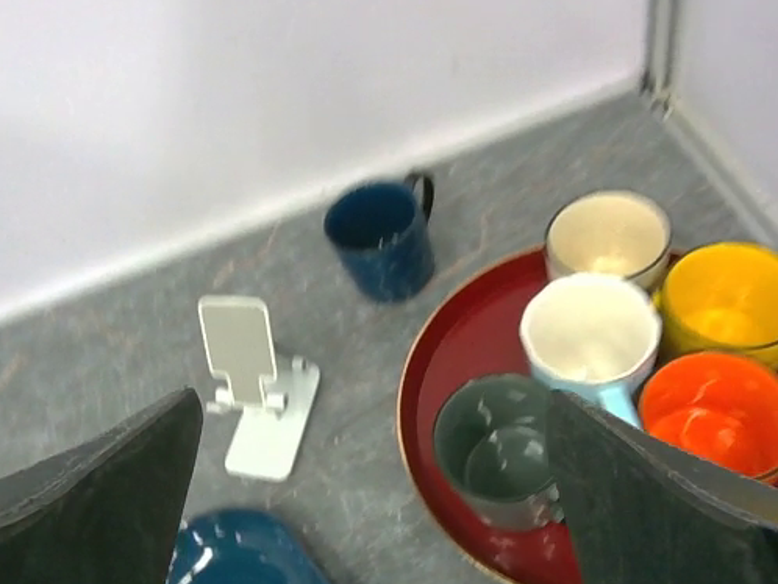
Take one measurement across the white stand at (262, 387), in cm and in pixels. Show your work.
Actual span: about 9.0 cm
Edges: (216, 391), (317, 383)
Span in the image = sqrt((317 - 216)^2 + (391 - 383)^2) = 101 px
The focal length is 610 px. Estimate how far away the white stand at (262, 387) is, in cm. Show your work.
Distance from the camera = focal length * actual span / span in the image = 610 * 9.0 / 101 = 54.4 cm
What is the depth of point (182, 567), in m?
0.481
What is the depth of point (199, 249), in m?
0.716
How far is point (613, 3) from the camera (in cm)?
61.5
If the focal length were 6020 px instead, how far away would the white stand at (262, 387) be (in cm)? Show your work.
Distance from the camera = focal length * actual span / span in the image = 6020 * 9.0 / 101 = 536.4 cm
